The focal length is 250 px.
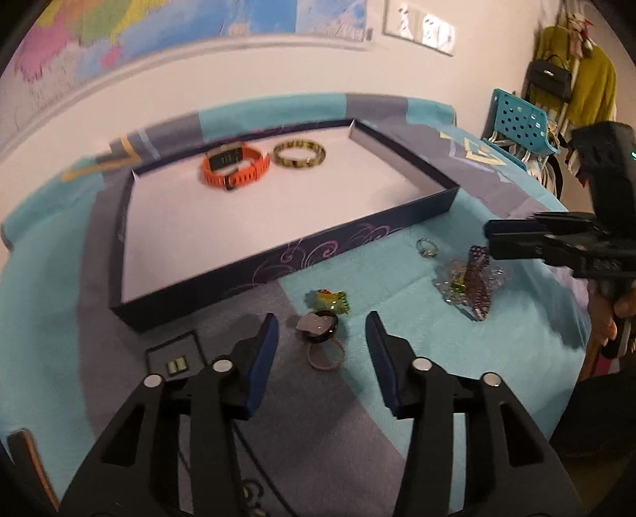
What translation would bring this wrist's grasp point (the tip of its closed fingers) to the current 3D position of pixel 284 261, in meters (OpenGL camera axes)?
(-0.022, 0.032, -0.019)

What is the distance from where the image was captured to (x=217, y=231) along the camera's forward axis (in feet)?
0.601

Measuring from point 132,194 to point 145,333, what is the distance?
0.154 metres

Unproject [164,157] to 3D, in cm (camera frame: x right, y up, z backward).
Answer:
(-17.2, 10.9, -21.4)

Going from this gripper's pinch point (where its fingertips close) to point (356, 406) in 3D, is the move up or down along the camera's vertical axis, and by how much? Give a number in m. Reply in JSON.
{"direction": "down", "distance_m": 0.045}

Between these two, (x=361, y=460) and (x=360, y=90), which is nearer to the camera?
(x=361, y=460)

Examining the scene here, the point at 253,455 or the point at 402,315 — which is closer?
the point at 253,455

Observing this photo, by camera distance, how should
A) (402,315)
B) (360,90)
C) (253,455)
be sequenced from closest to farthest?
1. (253,455)
2. (402,315)
3. (360,90)

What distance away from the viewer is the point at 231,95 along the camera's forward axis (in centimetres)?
29.3

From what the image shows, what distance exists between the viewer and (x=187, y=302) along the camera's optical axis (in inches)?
5.05

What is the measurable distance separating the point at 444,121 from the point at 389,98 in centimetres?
20.9

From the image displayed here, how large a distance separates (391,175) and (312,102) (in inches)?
8.31

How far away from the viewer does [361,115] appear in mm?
408

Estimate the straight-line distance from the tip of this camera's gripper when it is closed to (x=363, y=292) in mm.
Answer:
43

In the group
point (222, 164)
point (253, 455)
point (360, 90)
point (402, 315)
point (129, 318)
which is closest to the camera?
point (253, 455)

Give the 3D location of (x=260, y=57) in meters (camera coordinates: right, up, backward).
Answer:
(-0.090, 0.299, -0.269)

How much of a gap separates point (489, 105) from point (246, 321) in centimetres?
100.3

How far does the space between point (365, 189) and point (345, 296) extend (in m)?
0.133

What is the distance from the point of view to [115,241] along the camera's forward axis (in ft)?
0.432

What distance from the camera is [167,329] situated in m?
0.128

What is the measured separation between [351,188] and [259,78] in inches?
9.77

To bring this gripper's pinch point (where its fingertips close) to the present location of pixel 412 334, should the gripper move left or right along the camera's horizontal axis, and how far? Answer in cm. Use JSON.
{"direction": "right", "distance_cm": 5.9}

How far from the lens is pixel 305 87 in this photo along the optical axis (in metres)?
0.340

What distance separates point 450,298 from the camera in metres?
0.160

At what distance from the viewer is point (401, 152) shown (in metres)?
0.259

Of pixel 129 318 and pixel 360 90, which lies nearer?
pixel 129 318

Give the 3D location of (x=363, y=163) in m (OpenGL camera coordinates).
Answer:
(0.052, 0.111, -0.274)
